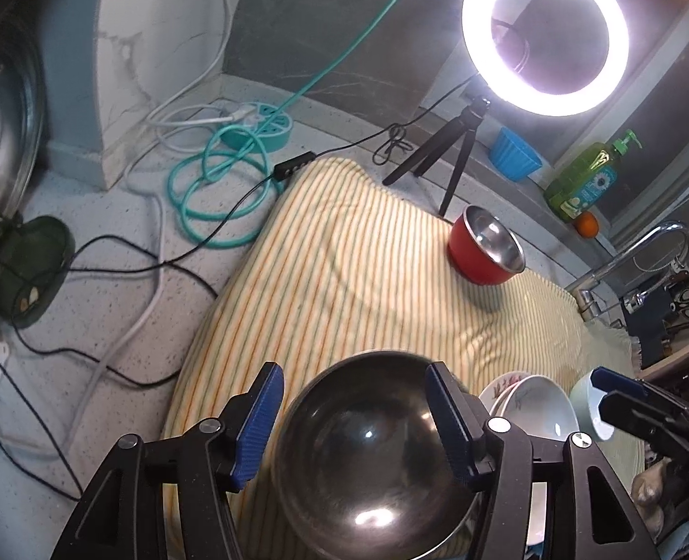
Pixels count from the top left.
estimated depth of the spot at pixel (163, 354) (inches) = 9
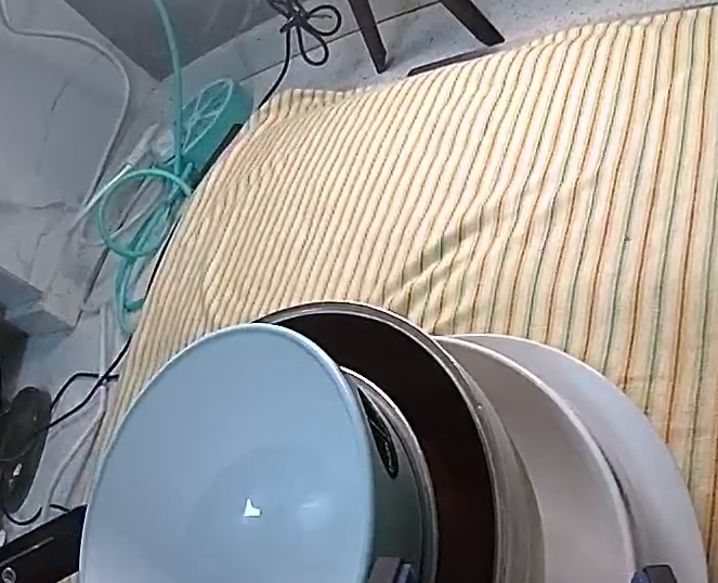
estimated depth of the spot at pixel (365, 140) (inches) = 17
